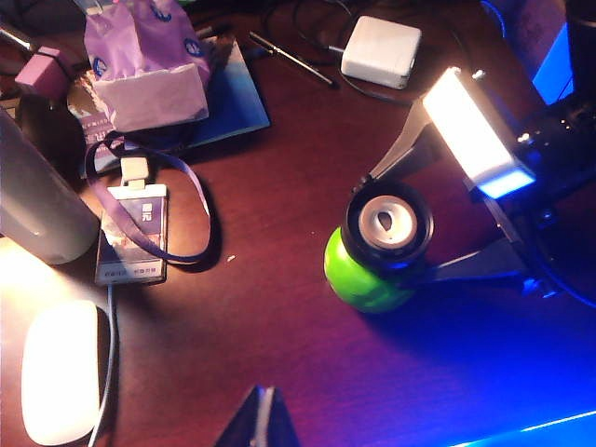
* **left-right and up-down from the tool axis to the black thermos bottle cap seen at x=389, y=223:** 0.066 meters to the right / 0.064 meters down
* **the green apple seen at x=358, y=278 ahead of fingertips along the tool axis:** 0.190 meters
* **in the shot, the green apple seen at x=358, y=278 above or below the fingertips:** above
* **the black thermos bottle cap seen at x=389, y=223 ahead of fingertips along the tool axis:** 0.196 meters
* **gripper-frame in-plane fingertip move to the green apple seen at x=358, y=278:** 0.047 meters to the right / 0.107 meters down
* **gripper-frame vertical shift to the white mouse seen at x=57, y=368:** 0.188 meters down
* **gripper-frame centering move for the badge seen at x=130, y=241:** 0.161 meters to the left / 0.131 meters down
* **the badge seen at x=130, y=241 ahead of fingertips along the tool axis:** 0.280 meters
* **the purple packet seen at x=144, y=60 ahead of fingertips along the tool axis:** 0.351 meters
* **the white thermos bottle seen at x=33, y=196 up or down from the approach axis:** down
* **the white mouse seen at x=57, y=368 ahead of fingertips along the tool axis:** 0.177 meters
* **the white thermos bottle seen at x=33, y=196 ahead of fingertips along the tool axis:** 0.230 meters
